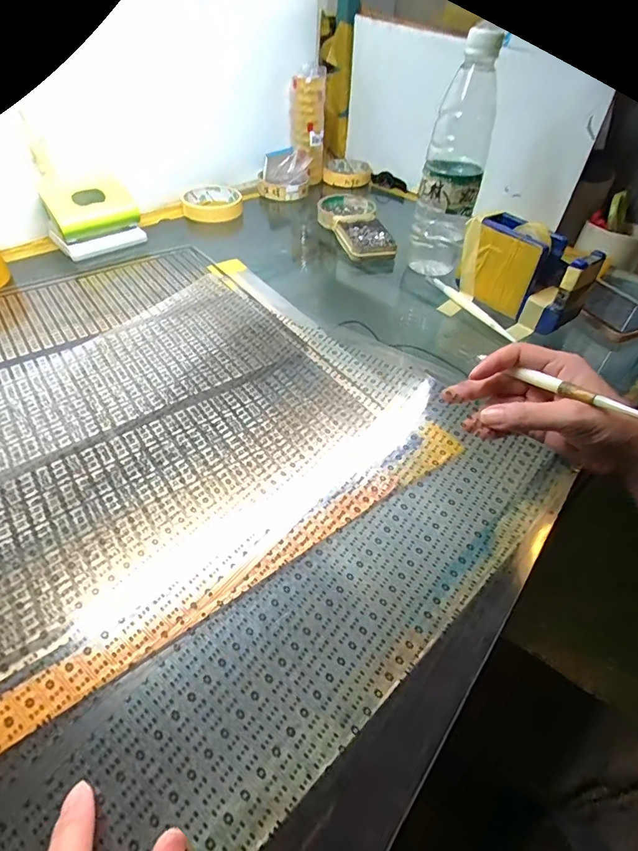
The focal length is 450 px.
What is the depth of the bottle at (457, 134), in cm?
48.3
